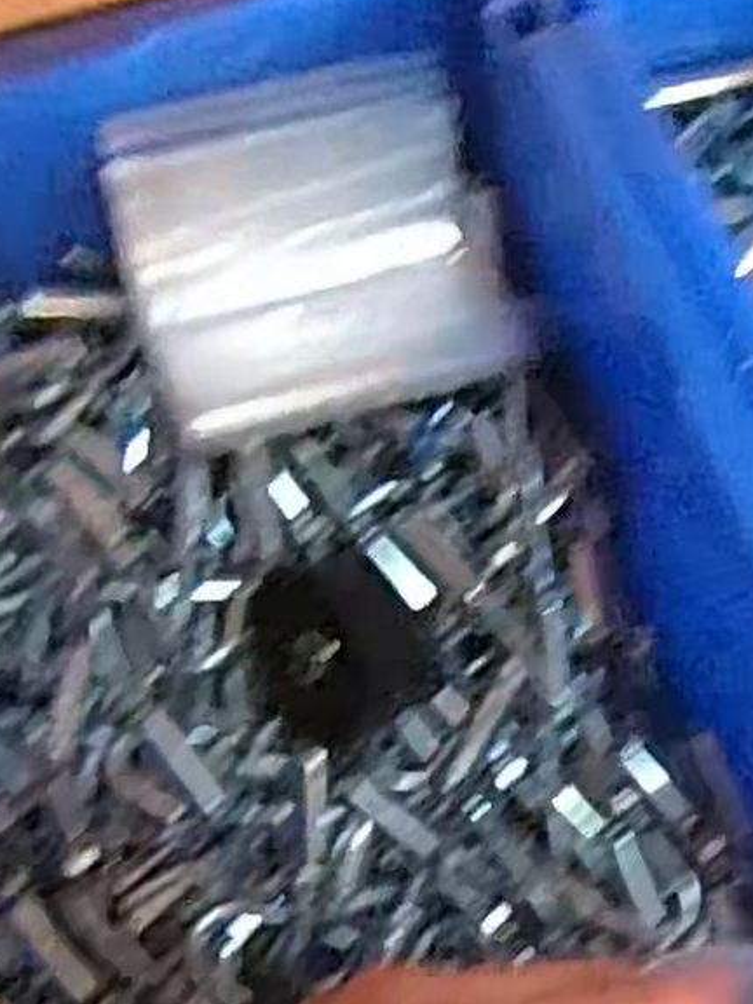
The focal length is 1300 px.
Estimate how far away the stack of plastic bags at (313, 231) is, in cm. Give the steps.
Edges: (125, 295), (490, 204)
Actual span: about 12.3 cm
Apparent span = sqrt((490 - 125)^2 + (295 - 204)^2) = 376 px
Depth = focal length * actual span / apparent span = 1300 * 12.3 / 376 = 42.5 cm
